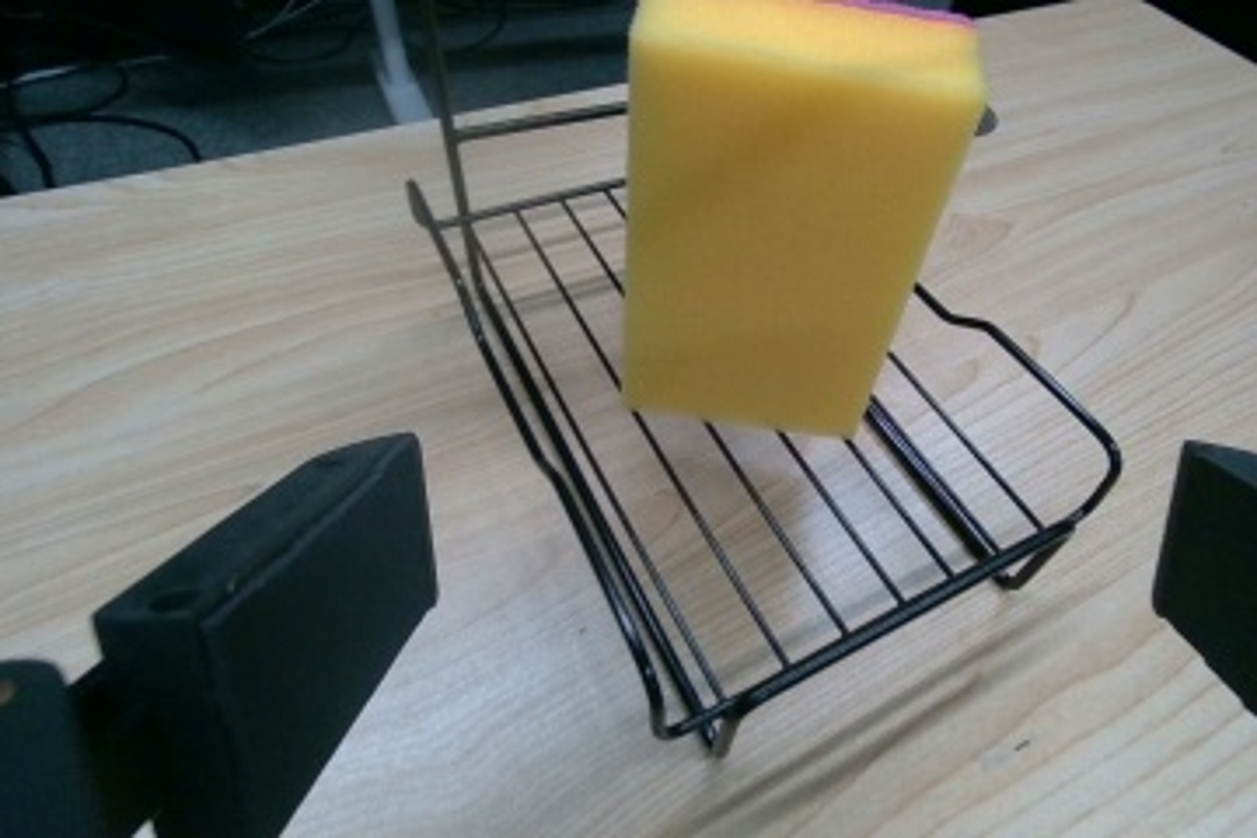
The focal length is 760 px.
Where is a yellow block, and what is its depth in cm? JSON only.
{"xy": [804, 99], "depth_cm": 14.4}
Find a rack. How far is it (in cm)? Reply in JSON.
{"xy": [780, 542], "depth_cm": 24.1}
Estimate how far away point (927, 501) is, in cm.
25.7
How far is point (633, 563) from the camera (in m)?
0.231
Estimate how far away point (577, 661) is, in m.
0.211
